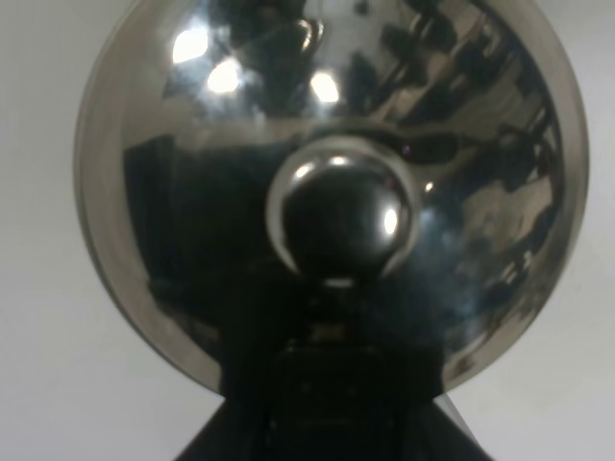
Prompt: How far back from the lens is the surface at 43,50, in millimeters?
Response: 264 millimeters

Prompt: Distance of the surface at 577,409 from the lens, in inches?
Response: 14.0 inches

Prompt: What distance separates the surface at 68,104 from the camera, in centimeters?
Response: 26.9 centimeters

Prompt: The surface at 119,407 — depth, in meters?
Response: 0.297 meters

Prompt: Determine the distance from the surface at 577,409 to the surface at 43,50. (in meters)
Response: 0.351 meters

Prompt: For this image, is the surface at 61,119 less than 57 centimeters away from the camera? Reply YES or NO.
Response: YES

